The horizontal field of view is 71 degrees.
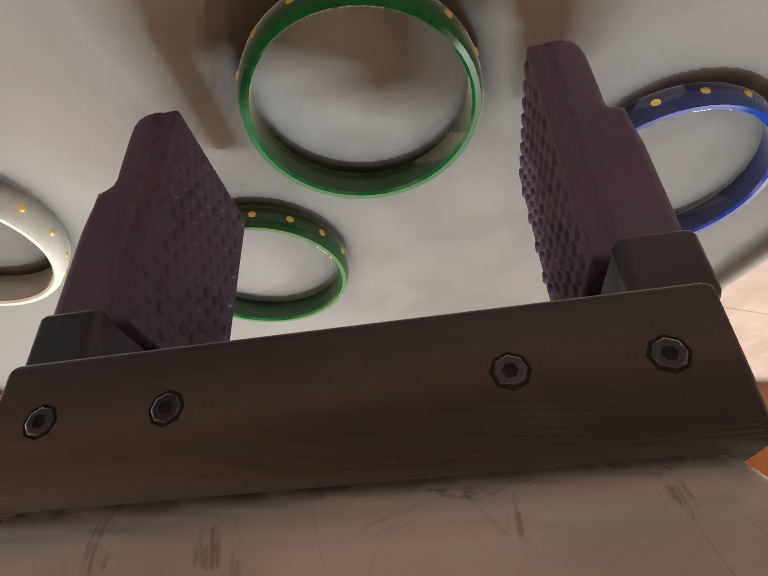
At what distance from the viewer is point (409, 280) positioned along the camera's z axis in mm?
209

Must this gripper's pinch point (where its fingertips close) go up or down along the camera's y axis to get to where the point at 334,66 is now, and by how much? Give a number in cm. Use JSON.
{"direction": "up", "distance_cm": 2.0}

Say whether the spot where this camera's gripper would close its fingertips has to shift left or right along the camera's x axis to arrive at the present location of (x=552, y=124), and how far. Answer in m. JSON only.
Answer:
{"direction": "right", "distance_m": 0.034}

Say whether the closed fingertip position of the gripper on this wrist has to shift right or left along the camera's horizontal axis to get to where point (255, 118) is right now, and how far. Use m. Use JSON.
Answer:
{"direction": "left", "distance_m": 0.028}

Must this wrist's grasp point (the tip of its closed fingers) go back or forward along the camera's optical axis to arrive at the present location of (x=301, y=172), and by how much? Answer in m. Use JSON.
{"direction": "forward", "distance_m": 0.023}

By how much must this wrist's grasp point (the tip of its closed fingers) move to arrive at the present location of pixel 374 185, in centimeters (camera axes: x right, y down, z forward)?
(0.2, 0.4, 2.9)

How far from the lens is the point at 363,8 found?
0.390ft

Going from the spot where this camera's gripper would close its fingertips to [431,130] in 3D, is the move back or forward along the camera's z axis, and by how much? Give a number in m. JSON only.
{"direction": "forward", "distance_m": 0.021}

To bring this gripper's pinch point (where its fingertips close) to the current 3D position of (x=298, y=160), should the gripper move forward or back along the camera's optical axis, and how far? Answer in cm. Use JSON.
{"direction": "forward", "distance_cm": 2.5}

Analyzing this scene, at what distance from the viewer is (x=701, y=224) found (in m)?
0.174

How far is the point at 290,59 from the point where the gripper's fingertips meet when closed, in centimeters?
2.7

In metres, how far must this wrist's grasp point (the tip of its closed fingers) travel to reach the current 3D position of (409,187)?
0.029

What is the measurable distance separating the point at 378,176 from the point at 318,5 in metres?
0.056

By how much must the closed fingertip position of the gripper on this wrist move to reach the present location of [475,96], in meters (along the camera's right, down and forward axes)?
(0.026, -0.012, 0.001)

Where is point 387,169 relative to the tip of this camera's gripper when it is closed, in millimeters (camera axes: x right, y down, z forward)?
(6, -2, 32)

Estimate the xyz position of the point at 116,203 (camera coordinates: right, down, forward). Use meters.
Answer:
(-0.050, -0.016, 0.102)

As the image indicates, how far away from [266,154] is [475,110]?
0.054m

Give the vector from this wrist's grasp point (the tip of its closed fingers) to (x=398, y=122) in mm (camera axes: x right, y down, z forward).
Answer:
(9, -11, 18)

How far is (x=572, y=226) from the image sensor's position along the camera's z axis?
8.5 centimetres
